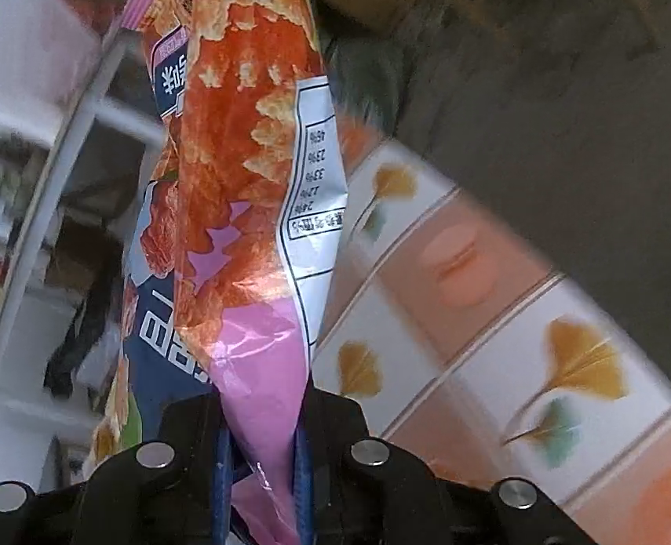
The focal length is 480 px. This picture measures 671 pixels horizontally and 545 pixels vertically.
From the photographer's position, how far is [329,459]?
7.7 centimetres

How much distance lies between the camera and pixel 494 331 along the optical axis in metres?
0.232

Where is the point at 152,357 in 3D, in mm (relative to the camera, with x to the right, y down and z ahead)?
(-44, 22, 112)

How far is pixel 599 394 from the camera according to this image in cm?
18.3

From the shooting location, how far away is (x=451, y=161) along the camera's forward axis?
1.012 meters

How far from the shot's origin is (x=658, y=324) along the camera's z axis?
1.829 ft

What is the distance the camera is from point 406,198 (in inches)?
12.93

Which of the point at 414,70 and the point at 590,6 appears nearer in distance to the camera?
the point at 590,6

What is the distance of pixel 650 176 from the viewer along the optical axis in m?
0.620

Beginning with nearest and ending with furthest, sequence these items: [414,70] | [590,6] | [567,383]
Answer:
[567,383] < [590,6] < [414,70]

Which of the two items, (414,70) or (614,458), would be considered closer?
(614,458)

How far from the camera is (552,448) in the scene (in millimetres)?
181

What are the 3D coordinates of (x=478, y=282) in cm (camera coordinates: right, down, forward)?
(7.7, 0.6, 25.4)

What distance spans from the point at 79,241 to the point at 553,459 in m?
2.194

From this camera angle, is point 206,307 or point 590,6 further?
point 590,6

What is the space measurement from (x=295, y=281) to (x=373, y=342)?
21.5cm

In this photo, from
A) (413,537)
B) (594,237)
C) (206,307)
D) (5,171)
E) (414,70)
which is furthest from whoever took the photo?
(414,70)

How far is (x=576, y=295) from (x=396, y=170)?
0.568 ft

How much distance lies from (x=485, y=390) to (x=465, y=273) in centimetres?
7.0

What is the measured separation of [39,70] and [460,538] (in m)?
1.033

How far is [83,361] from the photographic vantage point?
1.433 metres

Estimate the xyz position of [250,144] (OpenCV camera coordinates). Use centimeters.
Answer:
(-1.4, -2.2, 8.0)
